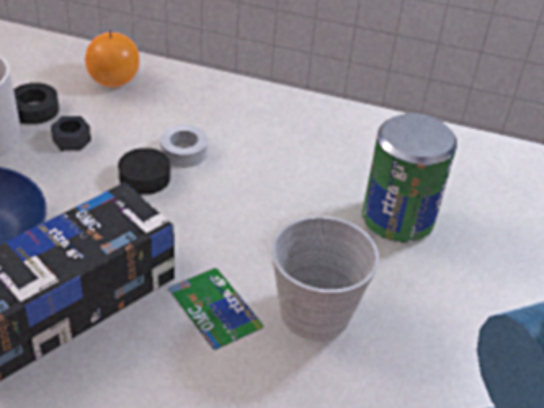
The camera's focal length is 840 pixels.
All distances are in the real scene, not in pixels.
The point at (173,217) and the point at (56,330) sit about 20 cm from each other.
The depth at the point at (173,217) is 86 cm.
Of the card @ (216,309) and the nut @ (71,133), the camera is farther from the nut.
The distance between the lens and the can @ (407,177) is 79 cm.
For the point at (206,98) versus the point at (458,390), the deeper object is the point at (206,98).
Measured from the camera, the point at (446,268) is 83 cm away.
